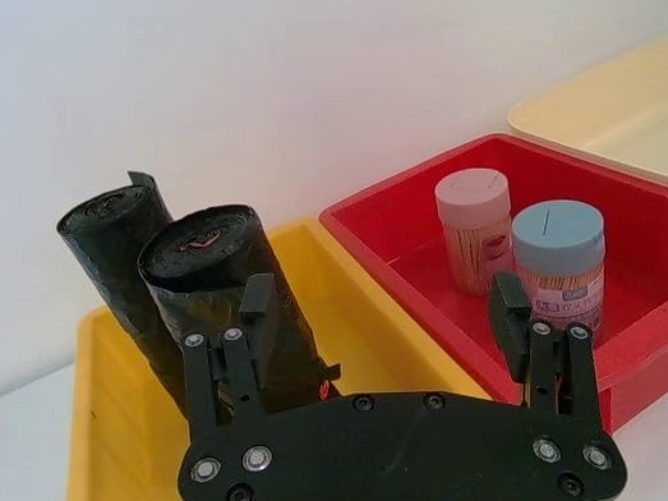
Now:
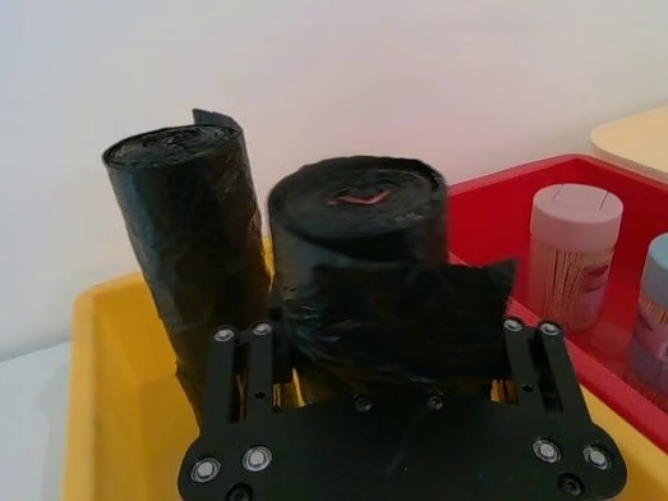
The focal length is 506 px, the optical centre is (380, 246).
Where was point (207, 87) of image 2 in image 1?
[161, 134]
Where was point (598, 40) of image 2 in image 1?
[515, 20]
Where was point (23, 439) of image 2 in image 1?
[60, 436]
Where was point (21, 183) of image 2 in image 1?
[27, 237]
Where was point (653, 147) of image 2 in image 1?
[578, 112]
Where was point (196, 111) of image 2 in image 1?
[130, 173]
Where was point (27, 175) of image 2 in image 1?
[31, 231]
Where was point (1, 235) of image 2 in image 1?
[21, 281]
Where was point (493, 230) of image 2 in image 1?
[426, 214]
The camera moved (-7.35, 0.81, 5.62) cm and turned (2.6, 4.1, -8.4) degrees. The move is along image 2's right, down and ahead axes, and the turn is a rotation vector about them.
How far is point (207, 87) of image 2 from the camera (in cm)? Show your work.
Same point in image 1: (161, 134)
Lens distortion: small
Corrected for the turn = (161, 134) rotated by (-2.6, -4.1, 8.4) degrees = (137, 120)
Shift in x = 137 - 207 = -70 px
Pixels from centre = 137 - 380 = -243 px
Depth = (focal length * move right - pixels from centre * move ahead) / shift = (506 * (-7.35) - (-243) * 5.62) / (-70) = (-3719.1 - (-1365.66)) / (-70) = -2353.44 / (-70) = 33.6 cm
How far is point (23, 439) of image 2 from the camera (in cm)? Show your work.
Same point in image 1: (60, 436)
Lens distortion: small
Corrected for the turn = (60, 436) rotated by (-2.6, -4.1, 8.4) degrees = (-28, 418)
Shift in x = -28 - 23 = -51 px
Pixels from centre = -28 - 380 = -408 px
Depth = (focal length * move right - pixels from centre * move ahead) / shift = (506 * (-7.35) - (-408) * 5.62) / (-51) = (-3719.1 - (-2292.96)) / (-51) = -1426.14 / (-51) = 28.0 cm
